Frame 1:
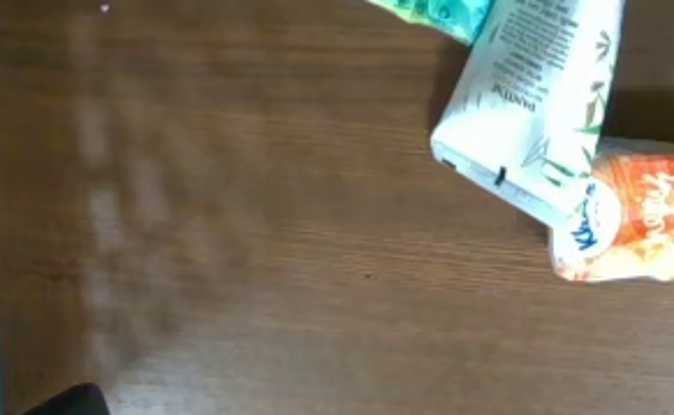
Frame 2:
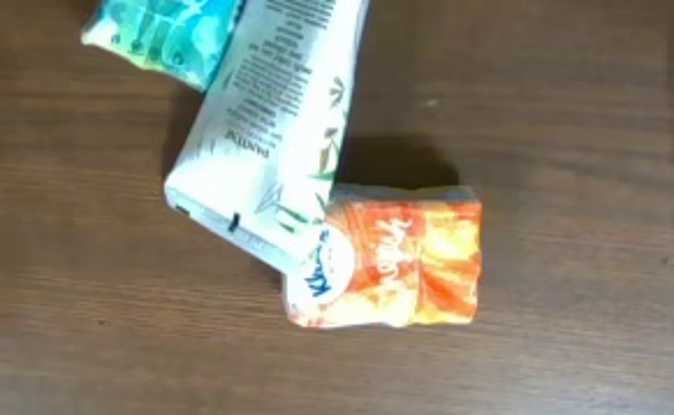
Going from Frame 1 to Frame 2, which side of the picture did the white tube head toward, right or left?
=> left
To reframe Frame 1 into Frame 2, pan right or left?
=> right
